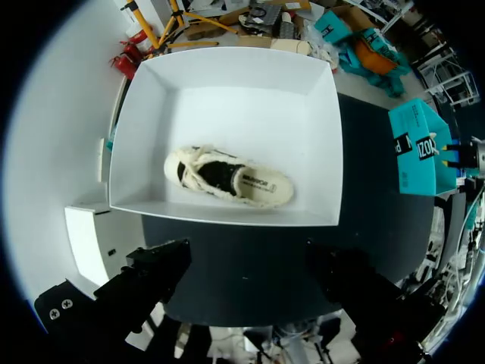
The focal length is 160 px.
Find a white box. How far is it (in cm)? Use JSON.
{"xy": [261, 104], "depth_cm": 34.1}
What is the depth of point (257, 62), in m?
0.243
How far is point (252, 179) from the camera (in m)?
0.321
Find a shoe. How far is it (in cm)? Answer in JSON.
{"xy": [206, 170], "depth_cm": 28.8}
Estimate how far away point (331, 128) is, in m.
0.231
